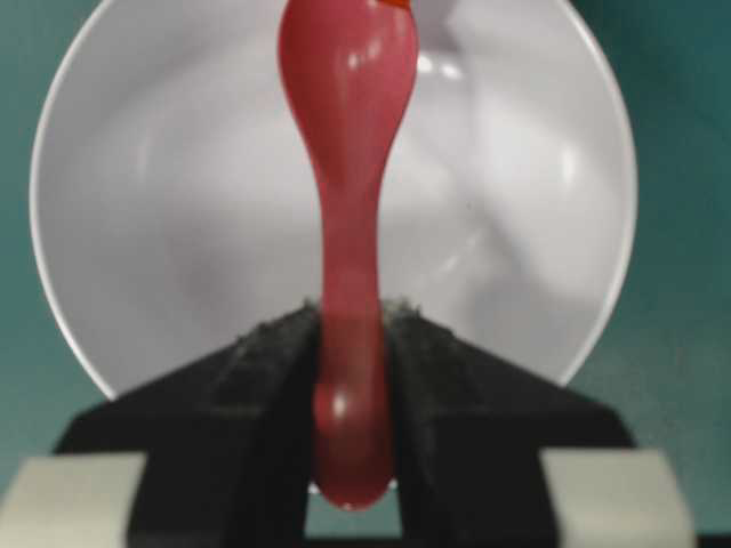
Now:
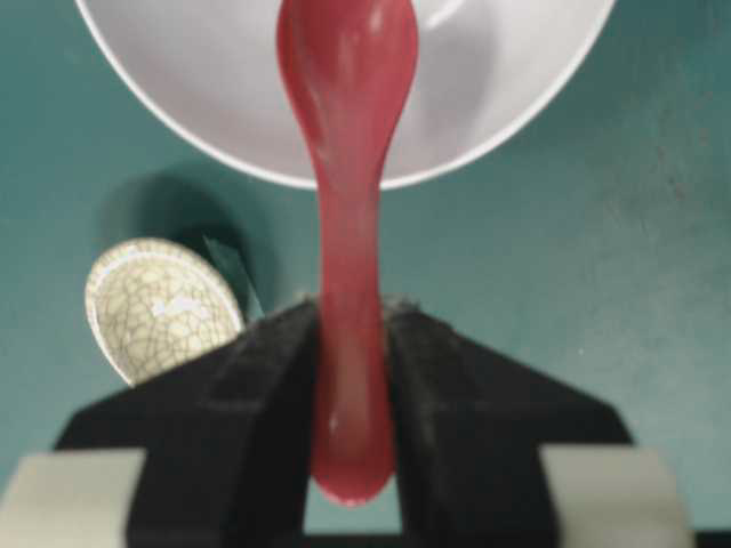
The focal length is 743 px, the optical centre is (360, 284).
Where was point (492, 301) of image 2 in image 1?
out of view
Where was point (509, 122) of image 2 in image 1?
hidden
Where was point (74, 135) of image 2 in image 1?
[28, 364]
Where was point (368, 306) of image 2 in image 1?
moved
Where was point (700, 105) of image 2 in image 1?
[663, 409]
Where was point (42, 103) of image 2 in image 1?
out of view
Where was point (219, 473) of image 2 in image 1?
on the gripper
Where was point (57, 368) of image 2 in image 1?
out of view
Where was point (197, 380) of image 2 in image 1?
on the gripper
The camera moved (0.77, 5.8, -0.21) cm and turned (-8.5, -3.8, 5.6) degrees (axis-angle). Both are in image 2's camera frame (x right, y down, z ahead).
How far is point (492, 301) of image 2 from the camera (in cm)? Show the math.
In image 1: out of view, so can't triangulate
Depth ~ 30.6 cm
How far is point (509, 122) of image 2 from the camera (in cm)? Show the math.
In image 1: hidden, so can't triangulate
Depth ~ 20.9 cm
